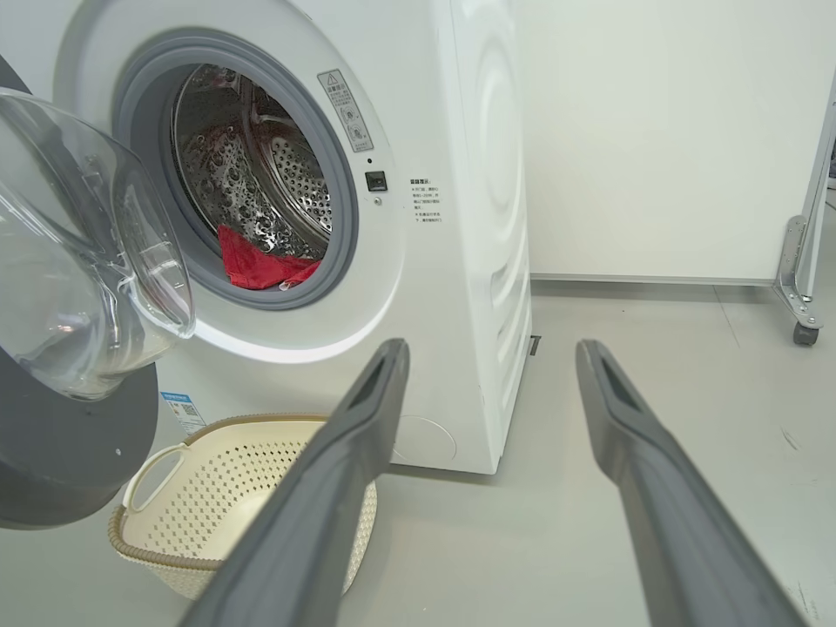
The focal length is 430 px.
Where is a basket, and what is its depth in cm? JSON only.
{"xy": [175, 534], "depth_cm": 55.6}
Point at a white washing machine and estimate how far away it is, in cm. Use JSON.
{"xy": [384, 77], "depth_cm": 39.0}
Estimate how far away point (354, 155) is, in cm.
45.3
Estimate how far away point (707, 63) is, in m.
0.788
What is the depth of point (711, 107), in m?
0.825
